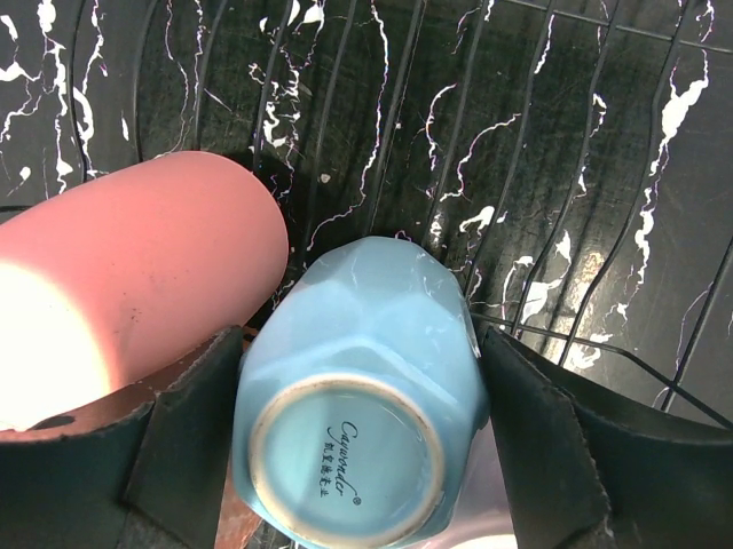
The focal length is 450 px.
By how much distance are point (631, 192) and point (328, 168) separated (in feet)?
0.48

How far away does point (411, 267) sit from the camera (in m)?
0.15

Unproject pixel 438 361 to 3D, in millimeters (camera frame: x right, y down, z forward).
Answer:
(16, 20, 108)

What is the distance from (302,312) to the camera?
11.7 cm

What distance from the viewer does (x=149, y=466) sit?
0.253 ft

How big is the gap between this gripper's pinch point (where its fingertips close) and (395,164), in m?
0.10

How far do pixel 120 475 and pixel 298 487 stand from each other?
0.05 meters

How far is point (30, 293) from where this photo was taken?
9.6 cm

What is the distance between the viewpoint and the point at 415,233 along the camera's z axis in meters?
0.23

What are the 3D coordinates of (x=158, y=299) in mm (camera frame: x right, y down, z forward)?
(-53, 5, 112)

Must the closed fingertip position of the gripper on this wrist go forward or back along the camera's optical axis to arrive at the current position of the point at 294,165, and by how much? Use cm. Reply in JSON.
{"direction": "forward", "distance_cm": 7.1}

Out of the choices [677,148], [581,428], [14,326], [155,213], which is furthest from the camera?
[677,148]

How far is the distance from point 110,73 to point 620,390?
12.03 inches

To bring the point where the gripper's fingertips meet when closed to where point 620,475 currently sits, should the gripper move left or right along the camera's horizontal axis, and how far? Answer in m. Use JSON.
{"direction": "right", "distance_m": 0.038}

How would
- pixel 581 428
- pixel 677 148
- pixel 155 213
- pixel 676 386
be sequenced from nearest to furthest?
pixel 581 428, pixel 155 213, pixel 677 148, pixel 676 386

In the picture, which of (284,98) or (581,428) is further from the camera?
(284,98)

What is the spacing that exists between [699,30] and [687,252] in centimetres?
10.1

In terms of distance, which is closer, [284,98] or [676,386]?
[284,98]

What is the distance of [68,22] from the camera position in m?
0.21

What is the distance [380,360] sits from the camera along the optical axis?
10.1 centimetres

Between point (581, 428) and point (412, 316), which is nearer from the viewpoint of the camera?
point (581, 428)

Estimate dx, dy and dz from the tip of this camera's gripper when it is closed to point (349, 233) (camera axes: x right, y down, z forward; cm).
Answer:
(-0.9, -4.2, 7.7)

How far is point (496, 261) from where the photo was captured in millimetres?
226

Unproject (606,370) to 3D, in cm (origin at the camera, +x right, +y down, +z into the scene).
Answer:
(12.5, 4.8, 23.6)

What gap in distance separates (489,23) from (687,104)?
9.9cm

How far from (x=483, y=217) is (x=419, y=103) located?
0.06m

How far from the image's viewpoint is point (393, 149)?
216 mm
